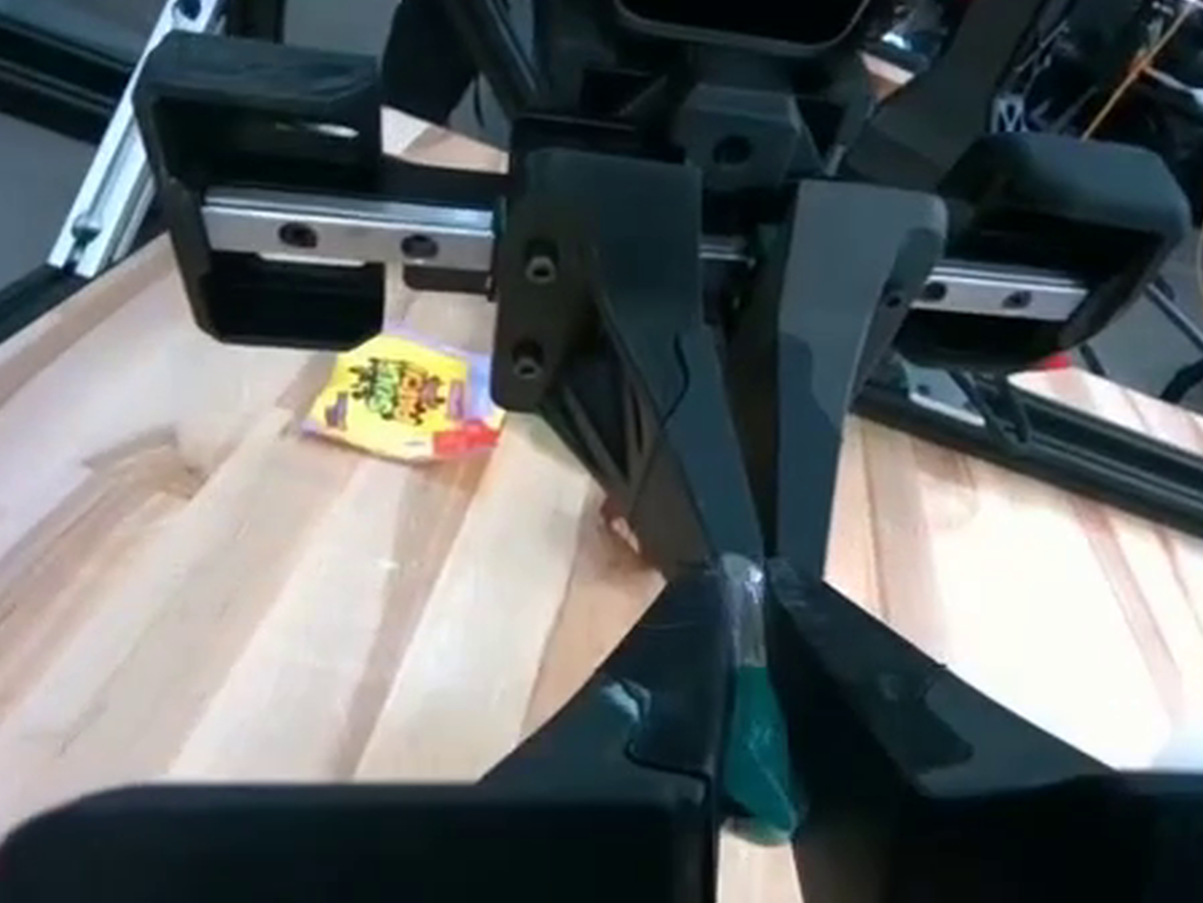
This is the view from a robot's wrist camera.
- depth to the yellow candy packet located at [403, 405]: 378mm.
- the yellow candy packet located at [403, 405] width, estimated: 75mm.
